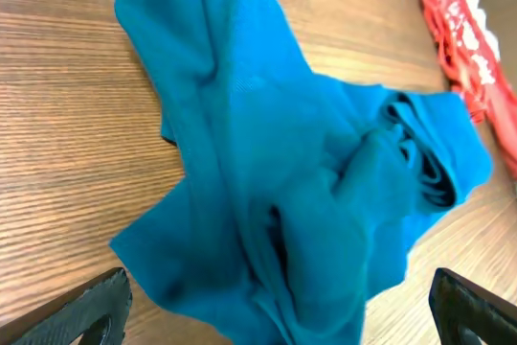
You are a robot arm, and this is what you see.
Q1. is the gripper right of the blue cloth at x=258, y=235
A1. yes

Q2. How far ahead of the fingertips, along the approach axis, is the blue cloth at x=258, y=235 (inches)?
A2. The blue cloth at x=258, y=235 is 3.0 inches ahead.

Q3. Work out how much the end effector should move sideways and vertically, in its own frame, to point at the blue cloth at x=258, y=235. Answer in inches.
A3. You'd move 0.5 inches to the left and 1.6 inches down.

